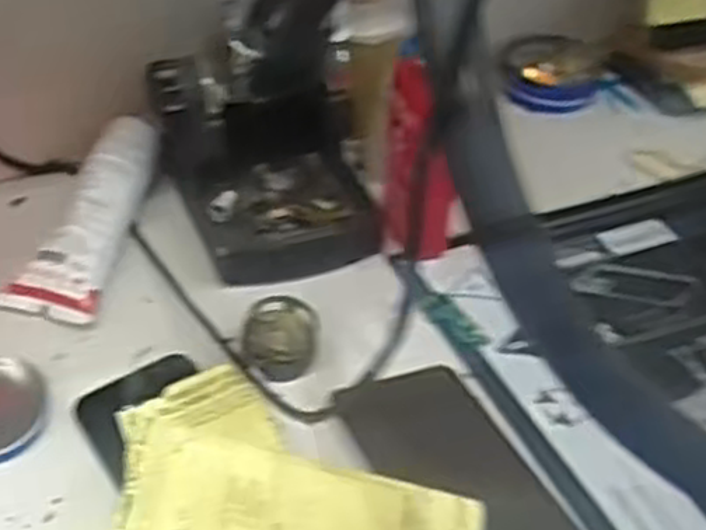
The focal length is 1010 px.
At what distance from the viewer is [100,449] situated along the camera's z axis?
46.5 centimetres

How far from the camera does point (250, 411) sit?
47.6 centimetres

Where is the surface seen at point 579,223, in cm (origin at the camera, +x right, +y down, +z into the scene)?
(12.5, -2.4, 63.2)

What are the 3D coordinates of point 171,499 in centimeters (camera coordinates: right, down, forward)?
(-7.7, 9.9, 42.0)

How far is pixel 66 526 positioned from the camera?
0.434 meters

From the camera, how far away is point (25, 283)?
20.67 inches

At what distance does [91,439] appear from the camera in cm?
46.8

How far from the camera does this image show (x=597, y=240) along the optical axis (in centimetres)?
61.5

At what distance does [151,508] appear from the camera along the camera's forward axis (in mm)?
417

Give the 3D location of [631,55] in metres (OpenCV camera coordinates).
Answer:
(0.177, -0.140, 0.734)

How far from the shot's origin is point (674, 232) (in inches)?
24.82

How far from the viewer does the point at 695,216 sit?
0.653m

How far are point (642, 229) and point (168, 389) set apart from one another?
0.966 feet
